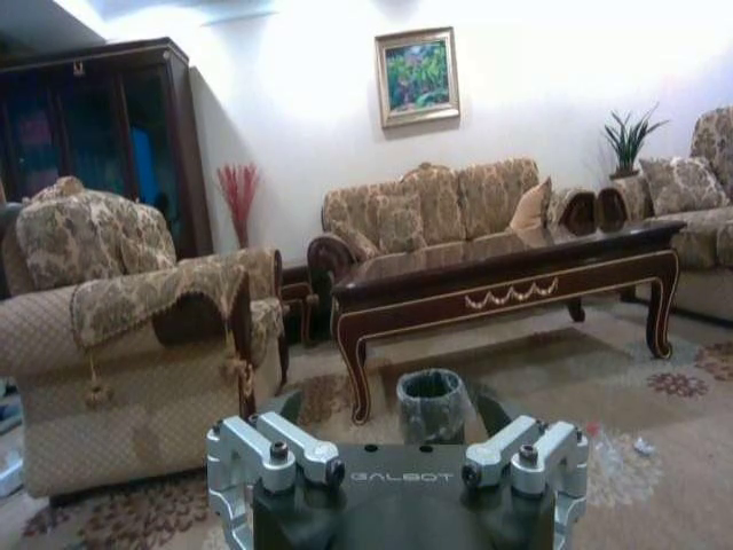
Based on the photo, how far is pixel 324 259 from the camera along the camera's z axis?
2.790 meters

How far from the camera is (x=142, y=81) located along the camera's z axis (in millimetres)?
3106

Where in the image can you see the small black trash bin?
(432, 403)

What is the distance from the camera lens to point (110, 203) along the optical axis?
177.9cm

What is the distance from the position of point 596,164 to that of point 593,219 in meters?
1.163

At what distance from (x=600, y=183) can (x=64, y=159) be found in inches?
195.49

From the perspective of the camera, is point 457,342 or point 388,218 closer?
point 457,342

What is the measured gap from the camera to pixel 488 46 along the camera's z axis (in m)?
3.604

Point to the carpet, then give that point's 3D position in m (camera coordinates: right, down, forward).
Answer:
(637, 447), at (0.916, 0.441, 1.254)

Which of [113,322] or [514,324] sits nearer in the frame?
[113,322]

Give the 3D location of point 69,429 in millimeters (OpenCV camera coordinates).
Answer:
(-1198, 458, 1462)

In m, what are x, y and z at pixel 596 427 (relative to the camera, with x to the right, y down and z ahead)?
(0.857, 0.433, 1.391)

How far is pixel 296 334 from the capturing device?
295.4cm

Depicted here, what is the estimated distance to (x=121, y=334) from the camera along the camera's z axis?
132.2 centimetres

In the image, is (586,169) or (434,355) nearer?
(434,355)

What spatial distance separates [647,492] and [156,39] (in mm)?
3762

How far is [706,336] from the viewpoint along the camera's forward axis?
1.930 meters

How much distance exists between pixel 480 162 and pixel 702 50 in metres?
2.032

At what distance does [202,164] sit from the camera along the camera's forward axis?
3560mm
